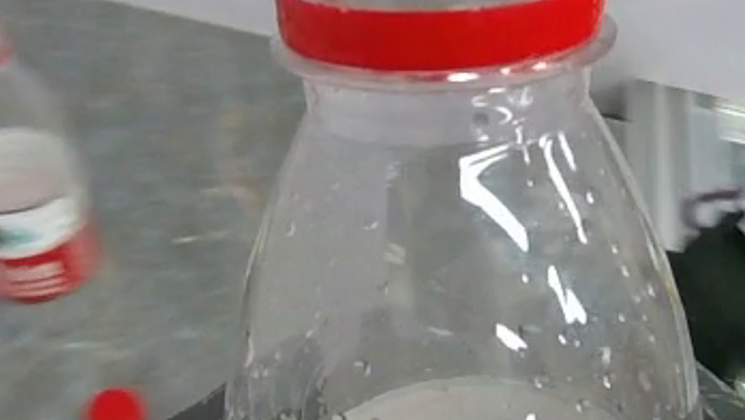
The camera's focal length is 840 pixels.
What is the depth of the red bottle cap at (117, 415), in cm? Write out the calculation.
True size ≈ 3.3 cm
Opposite edges: (86, 415), (144, 415)
Size in pixels = 144 - 86 = 58 px
Depth = focal length * true size / size in pixels = 840 * 3.3 / 58 = 47.8 cm
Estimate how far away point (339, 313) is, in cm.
8.0
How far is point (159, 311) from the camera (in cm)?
54.9
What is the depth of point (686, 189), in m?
0.717
